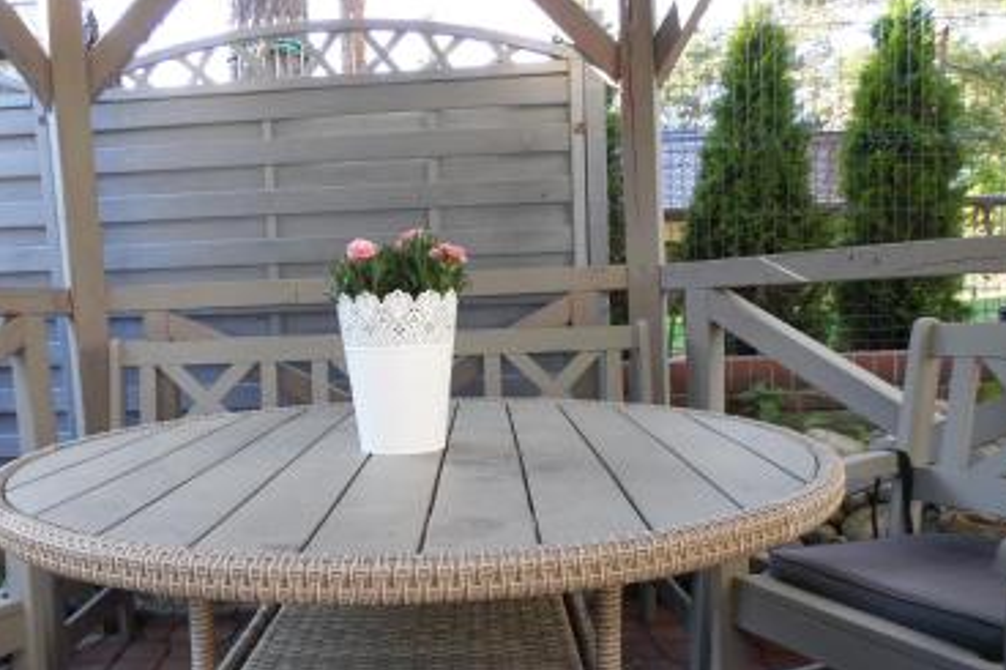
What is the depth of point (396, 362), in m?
1.433
